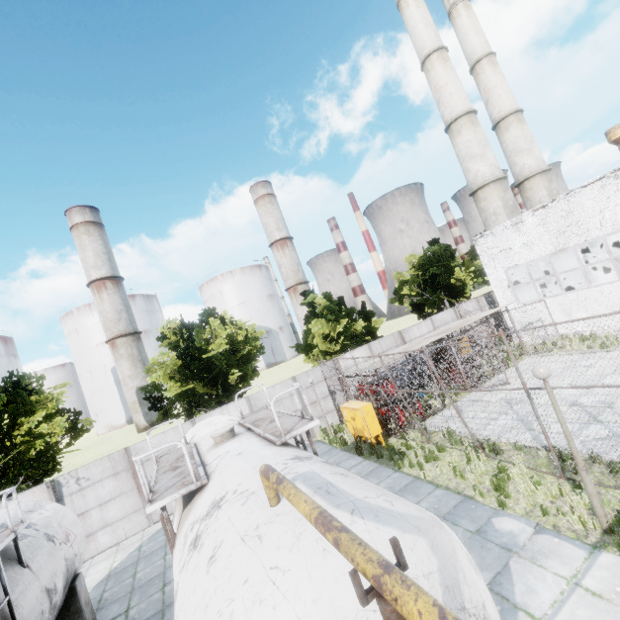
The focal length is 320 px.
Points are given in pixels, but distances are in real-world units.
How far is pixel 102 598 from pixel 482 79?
44297mm

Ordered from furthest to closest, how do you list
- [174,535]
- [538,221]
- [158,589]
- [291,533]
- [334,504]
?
1. [538,221]
2. [158,589]
3. [174,535]
4. [334,504]
5. [291,533]

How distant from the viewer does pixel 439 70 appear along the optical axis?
27.1 metres

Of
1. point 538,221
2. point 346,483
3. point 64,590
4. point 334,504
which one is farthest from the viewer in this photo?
point 538,221

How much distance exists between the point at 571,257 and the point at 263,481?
1279 inches

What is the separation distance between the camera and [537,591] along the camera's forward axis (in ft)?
18.3

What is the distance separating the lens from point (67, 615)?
318 inches

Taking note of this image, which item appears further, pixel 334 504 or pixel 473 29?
pixel 473 29

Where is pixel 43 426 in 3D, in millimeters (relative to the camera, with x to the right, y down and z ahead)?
(-12544, 5509, 14820)

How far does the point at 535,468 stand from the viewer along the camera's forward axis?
8631 mm

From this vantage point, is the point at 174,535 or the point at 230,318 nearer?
the point at 174,535

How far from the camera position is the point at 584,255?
2725 centimetres

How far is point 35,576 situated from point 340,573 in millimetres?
8235

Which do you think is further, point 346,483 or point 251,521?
point 346,483

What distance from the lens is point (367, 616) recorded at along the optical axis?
232 cm

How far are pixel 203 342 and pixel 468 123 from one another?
27.4m

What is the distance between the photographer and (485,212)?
87.8 feet

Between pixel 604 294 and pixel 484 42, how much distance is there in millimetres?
28142

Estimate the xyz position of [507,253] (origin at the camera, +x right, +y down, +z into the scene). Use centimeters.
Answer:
(1272, -359, 2038)

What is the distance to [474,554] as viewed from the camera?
22.2 ft

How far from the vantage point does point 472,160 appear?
26.6 m

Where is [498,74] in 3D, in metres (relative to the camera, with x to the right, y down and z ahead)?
(17.76, -22.09, 29.98)

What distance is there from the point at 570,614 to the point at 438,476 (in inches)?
200
